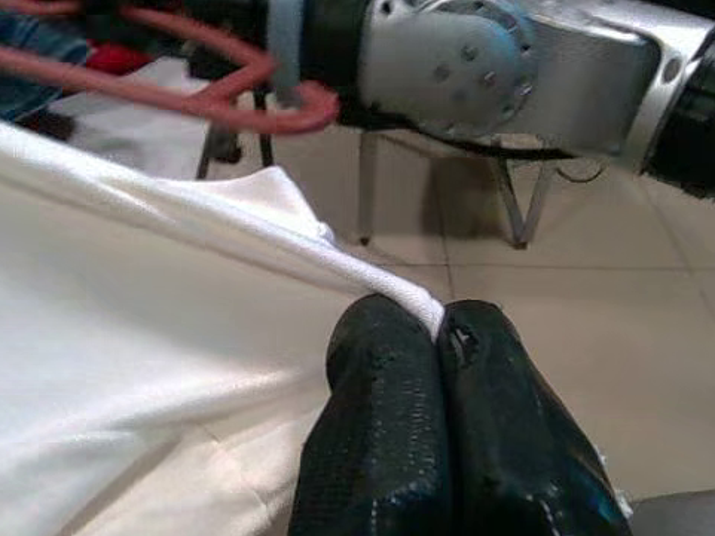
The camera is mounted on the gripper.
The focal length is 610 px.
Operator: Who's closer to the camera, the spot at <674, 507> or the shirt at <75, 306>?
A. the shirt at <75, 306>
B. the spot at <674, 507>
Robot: A
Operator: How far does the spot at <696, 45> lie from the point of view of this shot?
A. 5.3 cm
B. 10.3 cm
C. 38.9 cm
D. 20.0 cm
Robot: D
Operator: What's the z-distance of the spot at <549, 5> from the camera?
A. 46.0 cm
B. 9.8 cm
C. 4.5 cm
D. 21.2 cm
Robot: D
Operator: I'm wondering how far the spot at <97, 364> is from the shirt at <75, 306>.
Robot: 1.2 cm
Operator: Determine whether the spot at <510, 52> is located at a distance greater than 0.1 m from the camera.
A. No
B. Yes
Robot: B
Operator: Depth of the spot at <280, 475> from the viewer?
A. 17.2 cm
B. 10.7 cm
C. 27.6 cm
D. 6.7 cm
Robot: B
